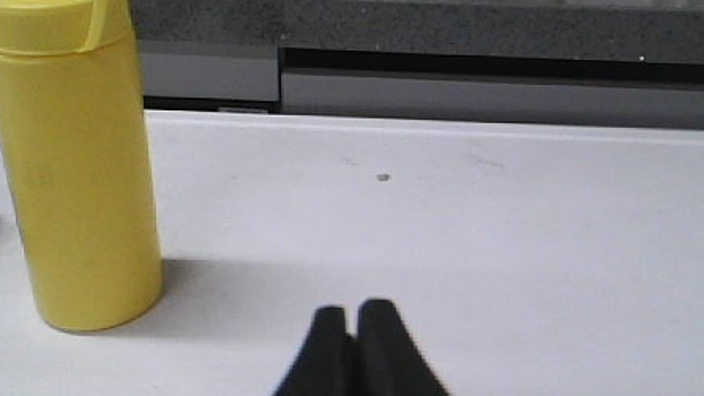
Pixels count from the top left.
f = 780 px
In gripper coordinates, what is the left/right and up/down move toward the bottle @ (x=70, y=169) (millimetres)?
124 mm to the left, 53 mm down.
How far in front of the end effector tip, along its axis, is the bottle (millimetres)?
About 208 mm.
